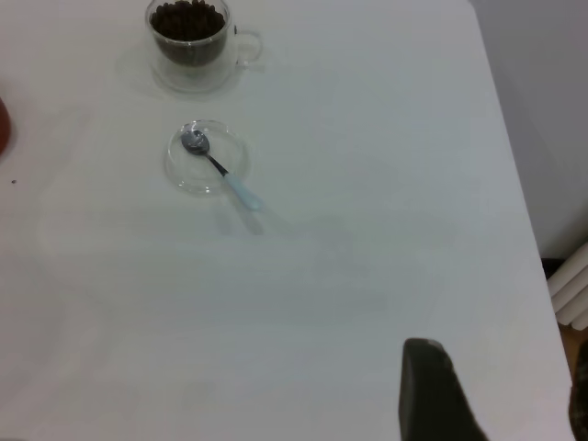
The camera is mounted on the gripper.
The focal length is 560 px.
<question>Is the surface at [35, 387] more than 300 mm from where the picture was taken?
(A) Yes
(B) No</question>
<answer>A</answer>
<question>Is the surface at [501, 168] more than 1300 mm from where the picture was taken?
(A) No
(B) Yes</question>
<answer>A</answer>
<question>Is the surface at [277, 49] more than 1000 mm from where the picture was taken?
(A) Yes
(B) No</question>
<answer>B</answer>
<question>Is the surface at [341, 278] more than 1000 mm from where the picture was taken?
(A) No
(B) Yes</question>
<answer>A</answer>
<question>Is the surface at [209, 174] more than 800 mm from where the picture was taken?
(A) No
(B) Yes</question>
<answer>A</answer>
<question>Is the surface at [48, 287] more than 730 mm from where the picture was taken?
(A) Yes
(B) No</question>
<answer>B</answer>
